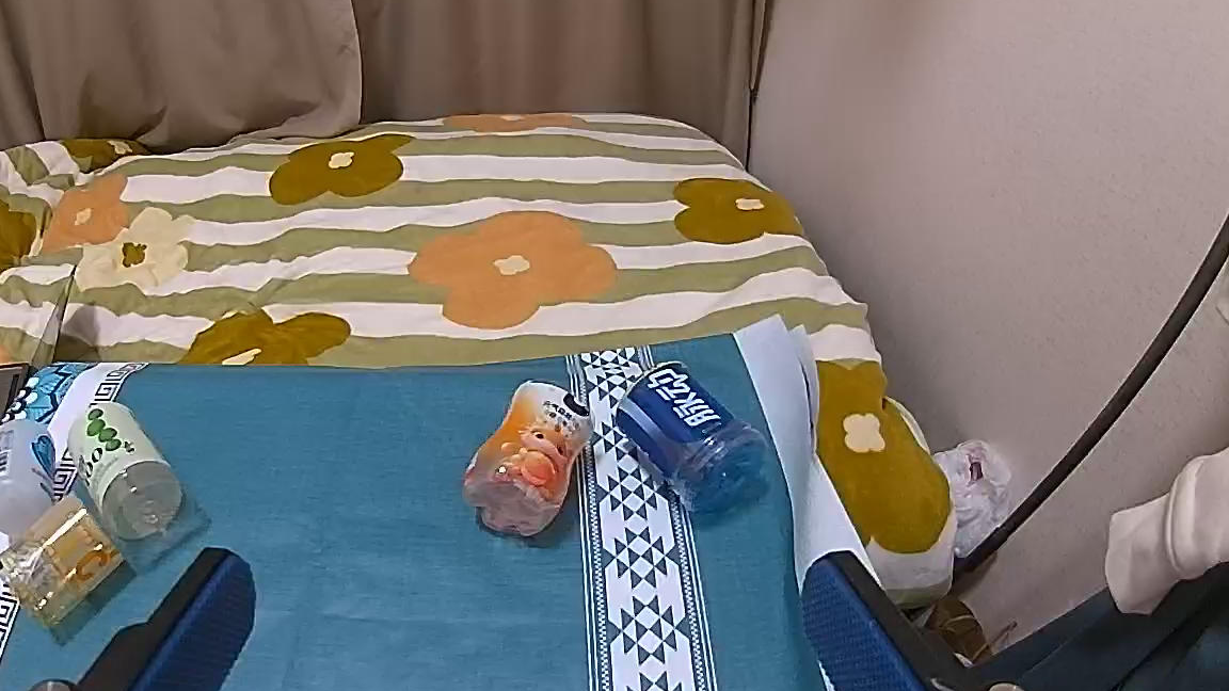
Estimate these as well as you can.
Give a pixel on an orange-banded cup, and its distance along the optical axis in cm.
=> (x=66, y=556), 32.7 cm
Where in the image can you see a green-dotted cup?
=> (x=127, y=466)
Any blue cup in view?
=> yep
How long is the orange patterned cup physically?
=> My estimate is 10.0 cm.
